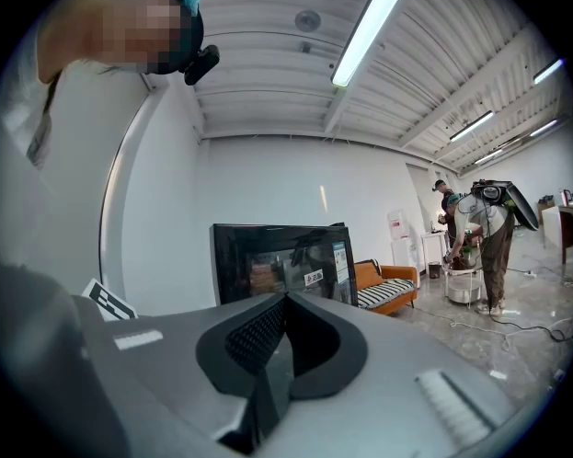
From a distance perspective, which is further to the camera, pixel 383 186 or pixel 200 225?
pixel 383 186

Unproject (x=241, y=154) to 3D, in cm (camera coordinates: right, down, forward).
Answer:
(-64.6, -105.9, 179.0)

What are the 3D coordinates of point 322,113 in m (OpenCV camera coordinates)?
(0.544, -1.735, 1.686)

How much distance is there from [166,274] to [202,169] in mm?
1409

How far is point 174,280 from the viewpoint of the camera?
973 millimetres

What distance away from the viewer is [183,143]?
121.3 centimetres

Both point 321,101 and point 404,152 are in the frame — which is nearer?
point 321,101

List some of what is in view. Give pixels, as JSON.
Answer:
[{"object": "fridge", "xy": [280, 261]}]

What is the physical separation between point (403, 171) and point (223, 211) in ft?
11.123

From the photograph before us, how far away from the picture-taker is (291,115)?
1.695 m

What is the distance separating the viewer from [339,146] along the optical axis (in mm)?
2059

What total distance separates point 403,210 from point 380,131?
1.566 m

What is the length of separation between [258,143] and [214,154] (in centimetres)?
67.2

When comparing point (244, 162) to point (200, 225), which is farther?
point (244, 162)

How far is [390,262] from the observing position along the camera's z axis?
6.128 feet

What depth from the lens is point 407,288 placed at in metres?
1.139

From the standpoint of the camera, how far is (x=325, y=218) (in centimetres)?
181.7

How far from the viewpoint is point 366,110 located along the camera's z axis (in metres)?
1.576
